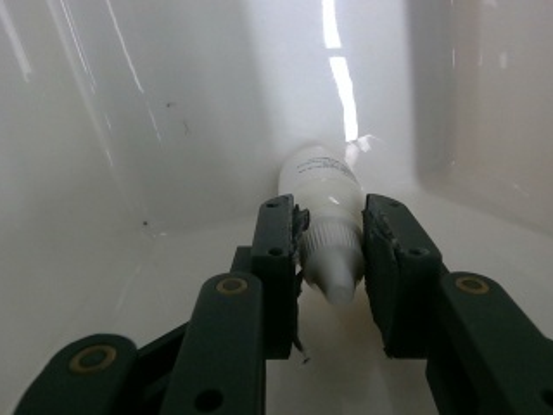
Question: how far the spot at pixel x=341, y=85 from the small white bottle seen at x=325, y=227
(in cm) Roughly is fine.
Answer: approx. 8 cm

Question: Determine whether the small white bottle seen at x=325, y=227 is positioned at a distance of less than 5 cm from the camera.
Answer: no

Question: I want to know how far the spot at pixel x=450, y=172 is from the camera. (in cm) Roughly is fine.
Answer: approx. 17 cm

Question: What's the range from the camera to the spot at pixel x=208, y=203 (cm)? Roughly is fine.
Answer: approx. 17 cm

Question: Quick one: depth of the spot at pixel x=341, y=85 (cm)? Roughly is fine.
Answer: approx. 16 cm

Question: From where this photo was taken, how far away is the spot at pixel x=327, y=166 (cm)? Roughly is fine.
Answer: approx. 14 cm

